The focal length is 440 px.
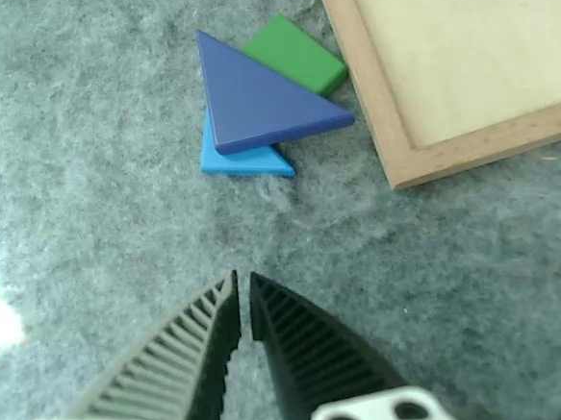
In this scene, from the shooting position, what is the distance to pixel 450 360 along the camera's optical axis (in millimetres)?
138

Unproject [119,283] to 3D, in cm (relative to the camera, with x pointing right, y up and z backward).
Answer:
(-5.9, -2.7, -15.9)

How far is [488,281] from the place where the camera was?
140mm

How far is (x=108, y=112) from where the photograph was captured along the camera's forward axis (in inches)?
6.85

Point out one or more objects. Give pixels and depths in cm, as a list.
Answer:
- dark blue triangle (261, 106): 14.2 cm

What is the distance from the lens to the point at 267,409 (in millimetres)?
144

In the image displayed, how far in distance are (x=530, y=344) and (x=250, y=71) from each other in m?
0.123

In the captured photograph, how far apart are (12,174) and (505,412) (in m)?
0.196

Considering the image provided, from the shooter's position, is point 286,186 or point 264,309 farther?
point 286,186

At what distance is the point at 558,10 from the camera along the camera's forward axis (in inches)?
5.84

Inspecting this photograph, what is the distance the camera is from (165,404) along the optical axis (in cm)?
8.1

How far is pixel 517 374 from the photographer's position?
134 mm

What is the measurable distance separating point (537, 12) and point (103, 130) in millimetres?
162

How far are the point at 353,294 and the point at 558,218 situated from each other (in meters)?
0.068

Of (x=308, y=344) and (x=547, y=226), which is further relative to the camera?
(x=547, y=226)

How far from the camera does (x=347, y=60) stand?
0.154 metres

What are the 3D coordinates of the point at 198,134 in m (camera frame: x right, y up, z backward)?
(-0.031, 0.029, -0.165)

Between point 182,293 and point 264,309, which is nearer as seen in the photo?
point 264,309
